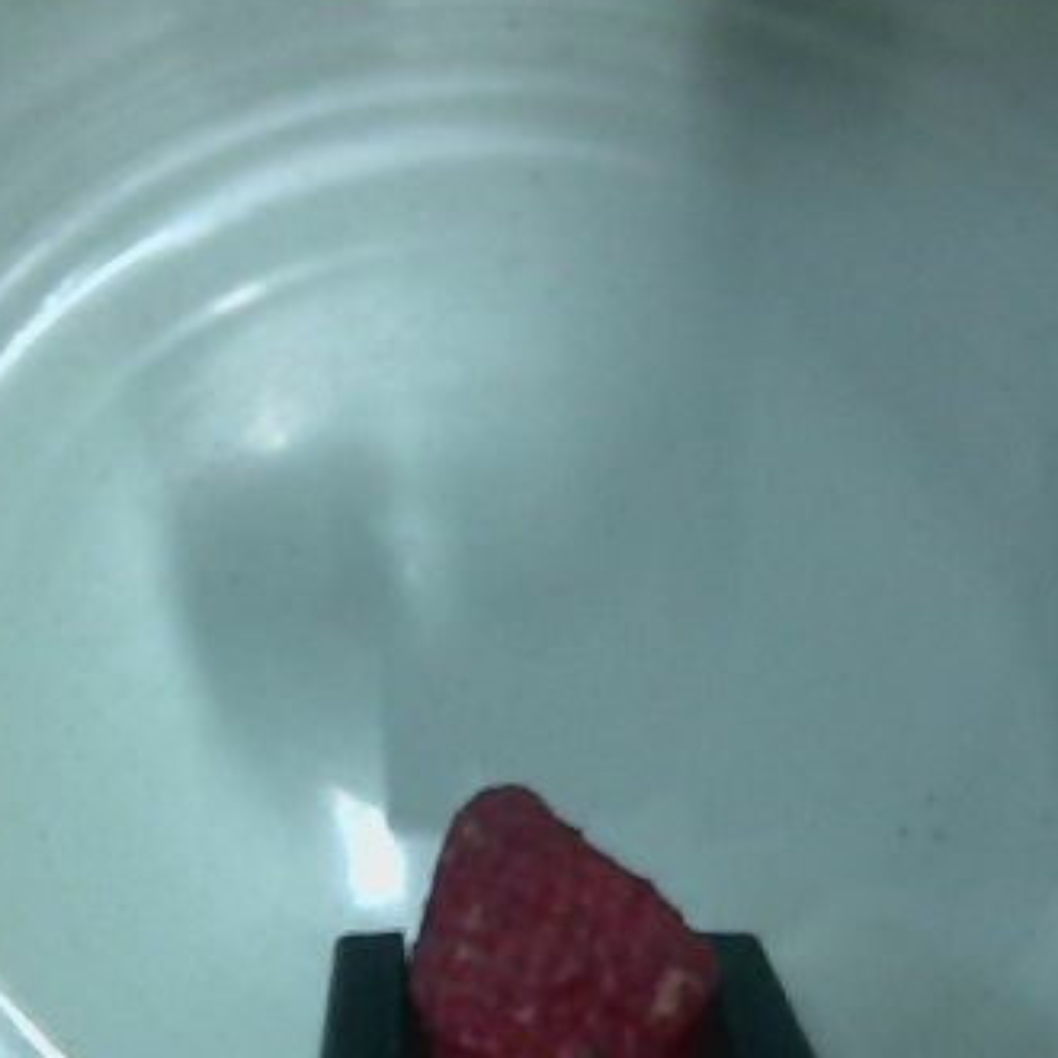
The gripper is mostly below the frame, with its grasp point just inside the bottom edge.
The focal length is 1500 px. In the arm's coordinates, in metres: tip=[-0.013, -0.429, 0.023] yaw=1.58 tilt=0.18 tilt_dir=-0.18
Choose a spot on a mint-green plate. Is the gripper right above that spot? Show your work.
Mint-green plate: at (793, 386)
Where the gripper would land: (553, 1031)
Error right in the image ≈ 0.025 m
Error up in the image ≈ 0.065 m
Image right, in the arm's axes = (cos(yaw), sin(yaw)) = (cos(1.58), sin(1.58)) = (-0.009, 1.000)
Image up, in the arm's axes = (-sin(yaw), cos(yaw)) = (-1.000, -0.009)
Move = error right × image right + error up × image up = 0.025 × (-0.009, 1.000) + 0.065 × (-1.000, -0.009) = (-0.065, 0.024) m
Target = tip + move = (-0.013, -0.429) + (-0.065, 0.024) = (-0.078, -0.405) m
Distance to move = √((-0.065)² + 0.024²) = 0.069 m
Lined up (within 0.02 m)? 0.069 ≥ 0.02, so no
